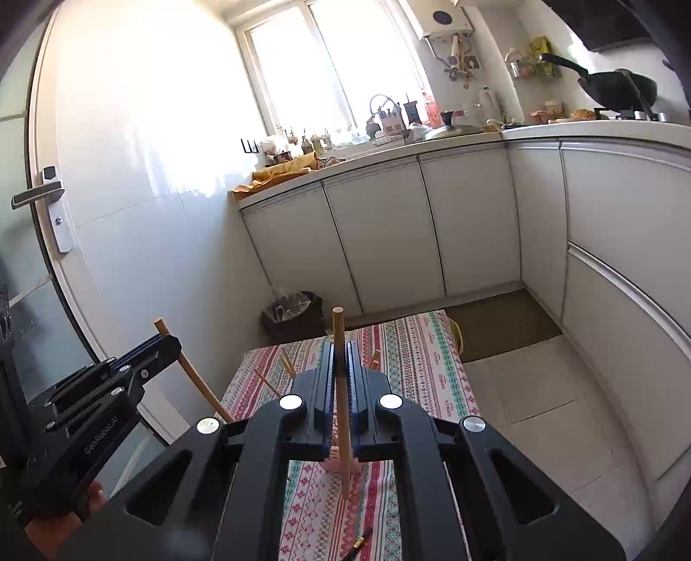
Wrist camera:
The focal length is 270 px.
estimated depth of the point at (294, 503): 336 mm
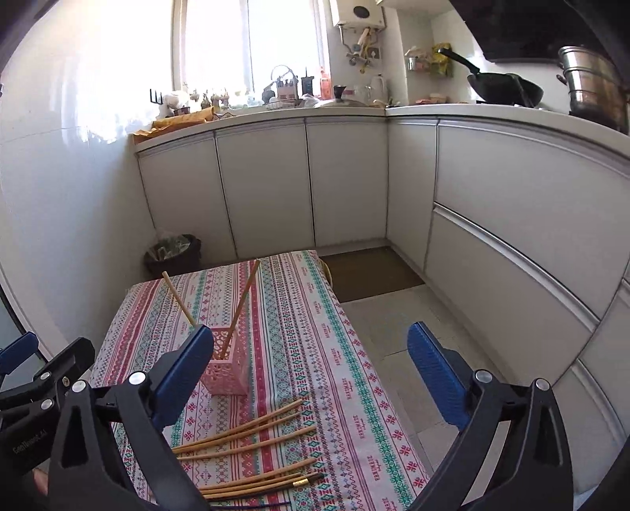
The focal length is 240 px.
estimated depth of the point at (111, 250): 658 mm
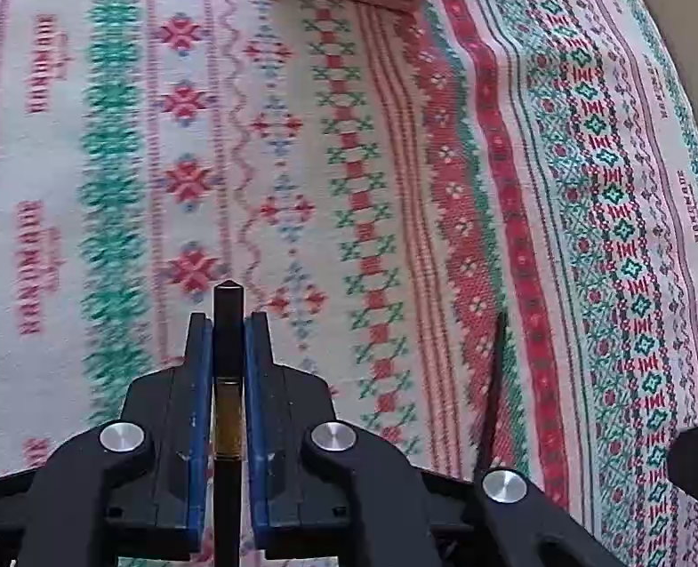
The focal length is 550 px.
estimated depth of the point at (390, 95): 199 mm
